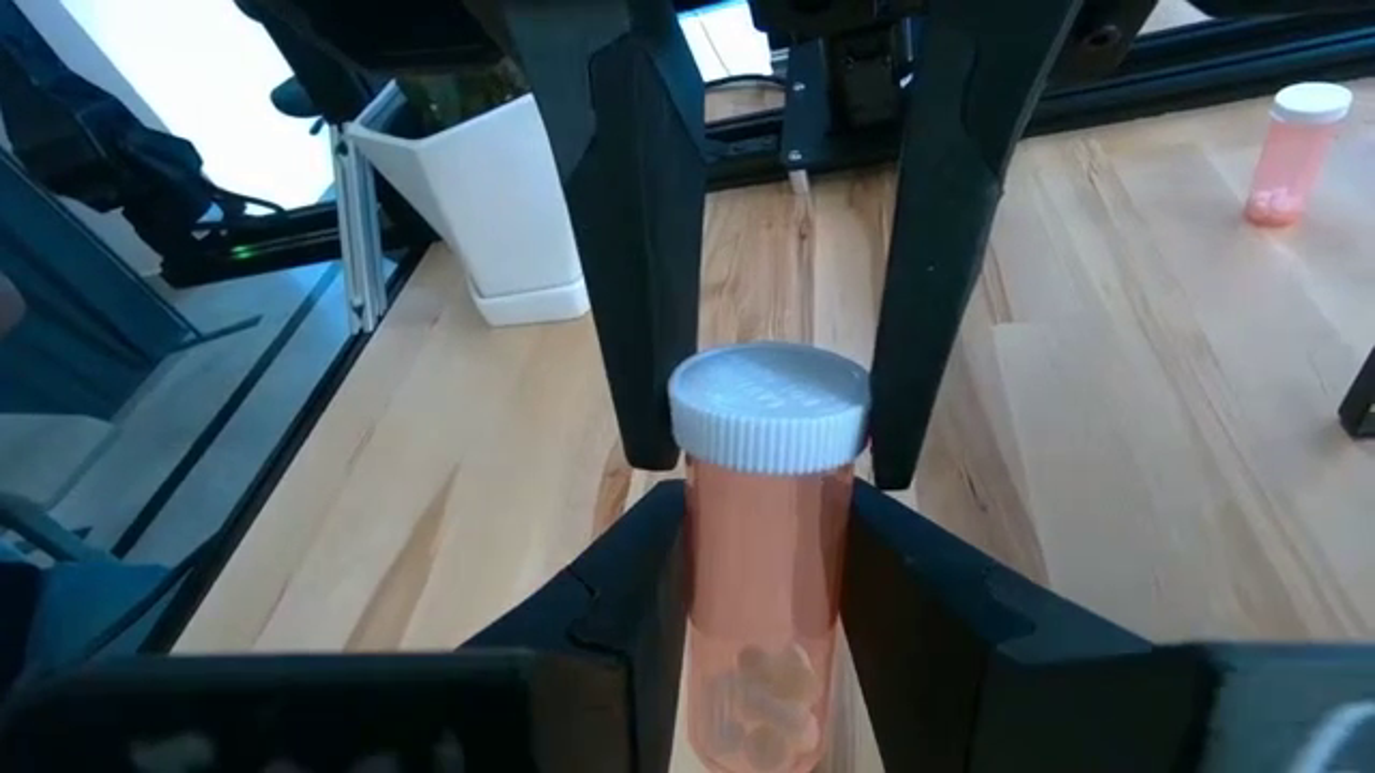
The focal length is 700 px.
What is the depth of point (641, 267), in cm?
10.2
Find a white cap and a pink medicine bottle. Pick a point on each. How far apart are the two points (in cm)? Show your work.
White cap: at (768, 413), depth: about 8.6 cm
Pink medicine bottle: at (757, 613), depth: about 9.3 cm
Offset in the image plane: about 2.7 cm
Depth offset = 9.3 - 8.6 = 0.7 cm
Distance = sqrt(offset in the image plane^2 + depth offset^2) = sqrt(2.7^2 + 0.7^2) = 2.8 cm
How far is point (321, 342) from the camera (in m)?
2.183
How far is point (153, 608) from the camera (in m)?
0.358
